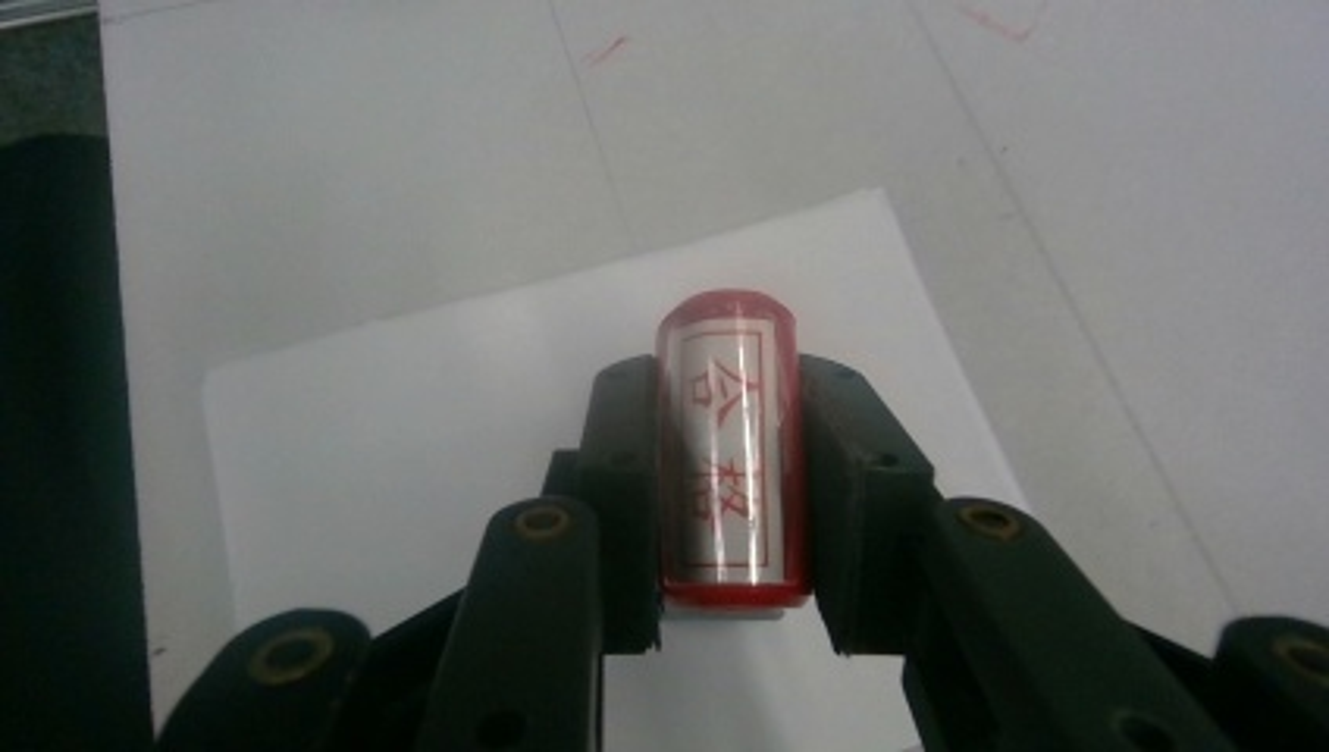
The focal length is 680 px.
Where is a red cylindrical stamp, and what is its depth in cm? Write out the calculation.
Location: (725, 352)
Endpoints: (730, 292), (735, 605)
Size in the image = √((735 − 730)² + (605 − 292)²) = 313 px
Actual size ≈ 4.3 cm
Depth = focal length × actual size / size in the image = 680 × 4.3 / 313 = 9.3 cm
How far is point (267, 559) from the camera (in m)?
0.128
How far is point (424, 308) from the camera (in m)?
0.147
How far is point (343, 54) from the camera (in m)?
0.166
